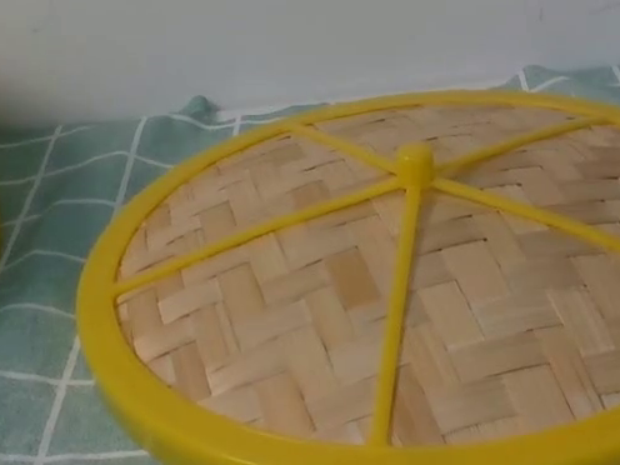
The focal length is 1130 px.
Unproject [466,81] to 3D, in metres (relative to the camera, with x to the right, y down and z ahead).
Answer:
(0.078, -0.074, 0.571)

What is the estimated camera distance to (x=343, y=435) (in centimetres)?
33.1

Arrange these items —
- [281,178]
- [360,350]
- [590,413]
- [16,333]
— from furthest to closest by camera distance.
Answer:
[281,178] → [16,333] → [360,350] → [590,413]

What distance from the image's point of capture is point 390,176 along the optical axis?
0.42 metres

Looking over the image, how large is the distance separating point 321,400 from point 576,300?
3.46 inches

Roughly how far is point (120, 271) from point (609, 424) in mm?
196

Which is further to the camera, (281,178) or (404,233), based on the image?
(281,178)

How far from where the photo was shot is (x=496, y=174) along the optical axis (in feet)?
1.37

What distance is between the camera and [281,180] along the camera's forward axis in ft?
1.48

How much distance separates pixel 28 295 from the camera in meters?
0.45

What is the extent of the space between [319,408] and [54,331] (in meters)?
0.13

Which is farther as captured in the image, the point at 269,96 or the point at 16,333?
the point at 269,96

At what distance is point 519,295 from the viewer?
0.36 meters

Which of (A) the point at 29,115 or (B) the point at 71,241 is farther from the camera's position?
(A) the point at 29,115

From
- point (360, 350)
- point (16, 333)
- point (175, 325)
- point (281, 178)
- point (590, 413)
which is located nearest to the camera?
point (590, 413)

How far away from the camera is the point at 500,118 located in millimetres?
478

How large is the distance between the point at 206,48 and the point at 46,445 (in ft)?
0.83

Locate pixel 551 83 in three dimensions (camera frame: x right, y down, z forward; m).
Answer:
(0.116, -0.071, 0.550)

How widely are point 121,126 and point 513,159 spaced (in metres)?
0.22

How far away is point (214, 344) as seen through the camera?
37.4cm

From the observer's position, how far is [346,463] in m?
0.32

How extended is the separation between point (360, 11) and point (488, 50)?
6.5 centimetres

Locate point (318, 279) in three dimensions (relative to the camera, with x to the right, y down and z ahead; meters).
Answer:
(0.003, 0.016, 0.384)
